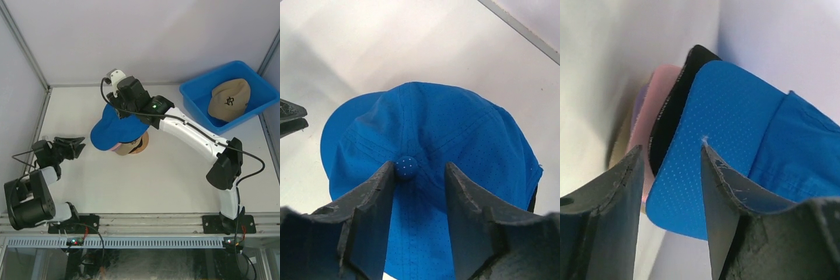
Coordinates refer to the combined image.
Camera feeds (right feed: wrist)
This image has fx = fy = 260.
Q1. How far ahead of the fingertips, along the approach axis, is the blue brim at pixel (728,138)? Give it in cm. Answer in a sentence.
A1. Along the tool axis, the blue brim at pixel (728,138) sits beyond the tool tip by 4.1 cm.

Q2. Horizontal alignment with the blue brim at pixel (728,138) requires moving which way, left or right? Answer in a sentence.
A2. The side of the gripper that the blue brim at pixel (728,138) is on is the right.

